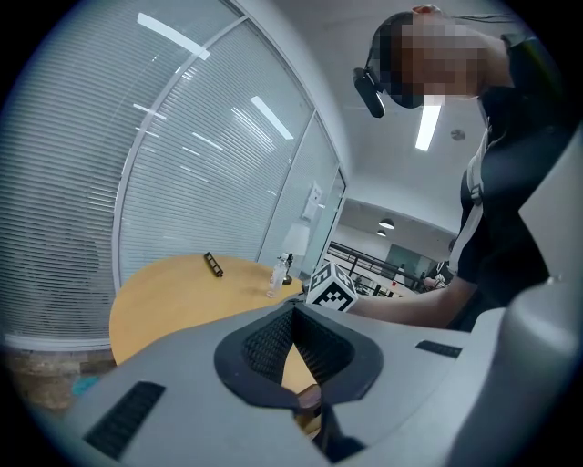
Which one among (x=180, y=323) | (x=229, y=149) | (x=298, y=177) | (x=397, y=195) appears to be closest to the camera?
(x=180, y=323)

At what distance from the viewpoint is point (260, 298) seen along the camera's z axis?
59.6 cm

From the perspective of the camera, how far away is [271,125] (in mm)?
889

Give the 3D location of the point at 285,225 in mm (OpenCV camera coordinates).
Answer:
(-63, -98, 1482)

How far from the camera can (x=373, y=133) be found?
1.935 m

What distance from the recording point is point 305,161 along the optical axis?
1.380 metres

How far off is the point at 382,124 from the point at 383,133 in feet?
0.743

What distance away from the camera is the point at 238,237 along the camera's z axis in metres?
1.023

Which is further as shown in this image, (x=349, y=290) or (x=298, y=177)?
(x=298, y=177)

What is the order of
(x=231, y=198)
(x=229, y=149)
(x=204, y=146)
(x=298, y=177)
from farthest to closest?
(x=298, y=177) → (x=231, y=198) → (x=229, y=149) → (x=204, y=146)

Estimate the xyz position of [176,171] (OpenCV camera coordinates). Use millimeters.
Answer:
(-586, -325, 544)

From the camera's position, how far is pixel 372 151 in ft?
8.033

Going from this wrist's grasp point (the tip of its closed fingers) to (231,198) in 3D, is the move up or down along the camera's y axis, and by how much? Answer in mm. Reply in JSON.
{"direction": "up", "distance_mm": 299}

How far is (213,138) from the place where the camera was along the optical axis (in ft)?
2.052

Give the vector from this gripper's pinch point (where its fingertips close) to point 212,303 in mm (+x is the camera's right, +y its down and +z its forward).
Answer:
(-305, 205, 337)

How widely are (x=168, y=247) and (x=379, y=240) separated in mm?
5102

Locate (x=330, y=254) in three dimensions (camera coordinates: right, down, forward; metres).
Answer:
(1.163, 0.606, 4.009)

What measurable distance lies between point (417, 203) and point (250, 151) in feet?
10.700

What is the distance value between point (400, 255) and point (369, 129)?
411.0 cm

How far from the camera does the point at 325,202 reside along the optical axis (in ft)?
7.112

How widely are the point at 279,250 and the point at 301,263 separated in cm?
75.5

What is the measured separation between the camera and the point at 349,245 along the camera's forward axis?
4.629 metres

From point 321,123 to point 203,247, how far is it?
174.9cm

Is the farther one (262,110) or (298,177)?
(298,177)

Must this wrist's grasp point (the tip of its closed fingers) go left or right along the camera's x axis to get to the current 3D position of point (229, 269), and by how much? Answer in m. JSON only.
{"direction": "left", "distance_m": 0.374}

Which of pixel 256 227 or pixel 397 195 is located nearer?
pixel 256 227

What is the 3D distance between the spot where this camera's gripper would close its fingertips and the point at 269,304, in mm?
545
